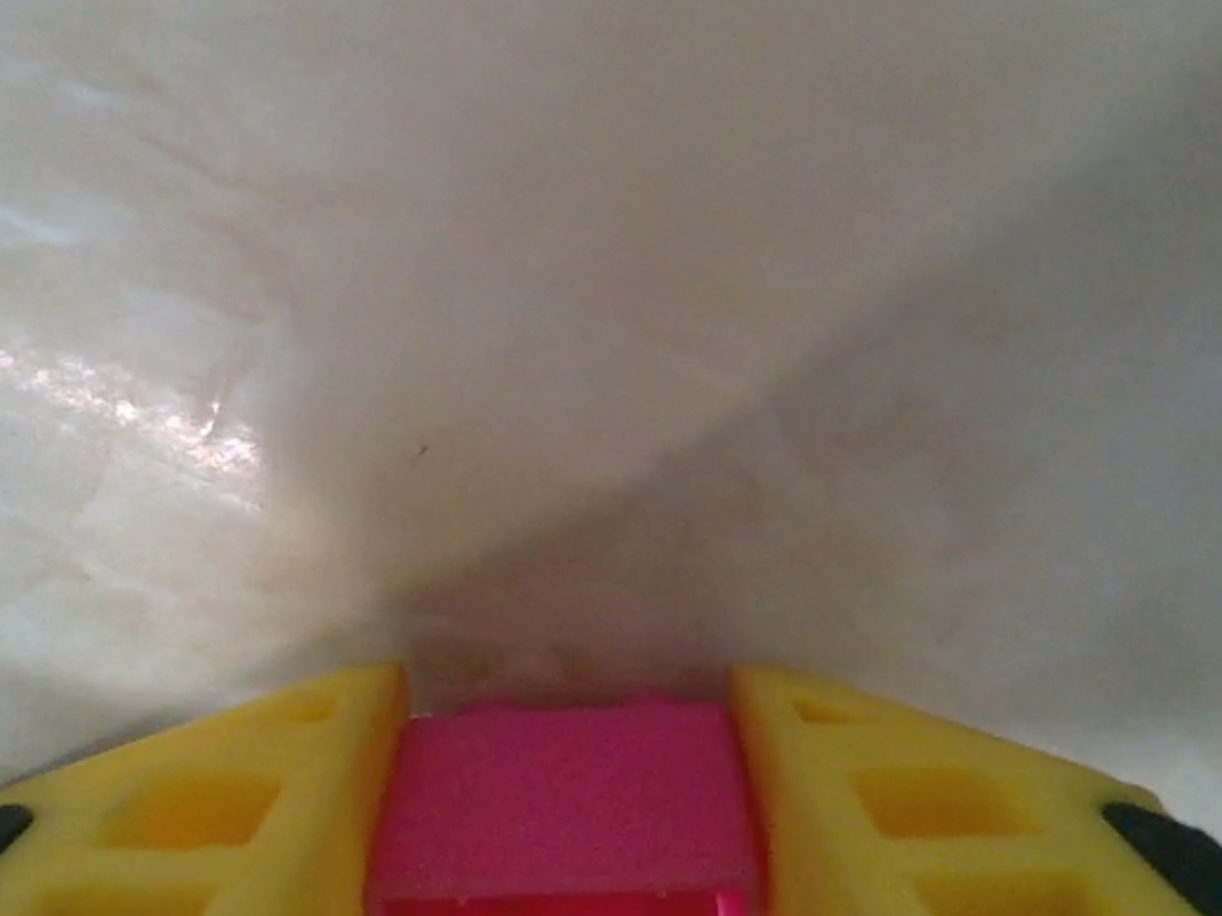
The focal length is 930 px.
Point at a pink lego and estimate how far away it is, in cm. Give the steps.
Position in the image: (578, 811)
Opposite edges: (384, 808), (749, 808)
Size in the image = 749 - 384 = 365 px
Actual size ≈ 3.2 cm
Depth = focal length * actual size / size in the image = 930 * 3.2 / 365 = 8.2 cm
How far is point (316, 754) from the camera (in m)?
0.071
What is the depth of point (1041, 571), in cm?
8.7
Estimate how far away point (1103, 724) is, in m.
0.094
